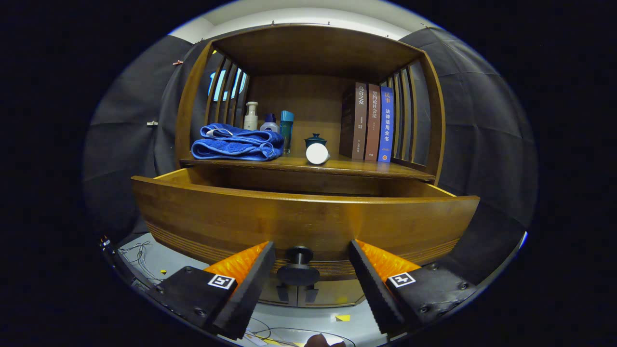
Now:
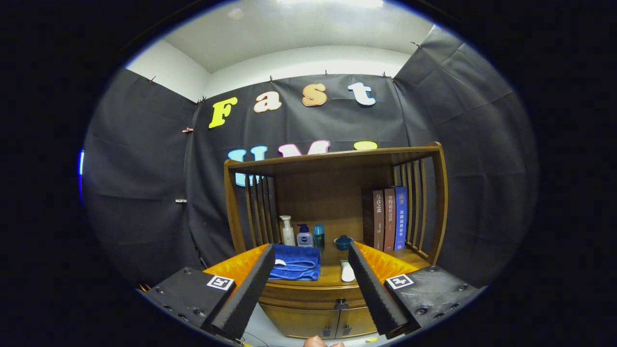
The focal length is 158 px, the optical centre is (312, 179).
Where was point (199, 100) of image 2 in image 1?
[197, 41]
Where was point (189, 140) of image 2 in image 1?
[176, 70]
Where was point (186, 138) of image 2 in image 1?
[174, 69]
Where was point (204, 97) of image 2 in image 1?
[202, 39]
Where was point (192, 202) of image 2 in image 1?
[163, 124]
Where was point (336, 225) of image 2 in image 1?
[309, 128]
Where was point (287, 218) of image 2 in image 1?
[253, 103]
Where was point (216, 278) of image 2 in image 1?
on the gripper
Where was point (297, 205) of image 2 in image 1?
[269, 101]
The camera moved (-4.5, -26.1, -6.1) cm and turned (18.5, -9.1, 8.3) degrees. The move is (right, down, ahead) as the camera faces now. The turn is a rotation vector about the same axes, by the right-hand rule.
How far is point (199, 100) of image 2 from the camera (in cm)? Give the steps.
Match in image 1: (197, 41)
Lens distortion: too large to triangulate
Depth by eye ≈ 126.6 cm
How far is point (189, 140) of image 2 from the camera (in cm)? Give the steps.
Match in image 1: (176, 70)
Lens distortion: too large to triangulate
Depth by eye ≈ 110.3 cm
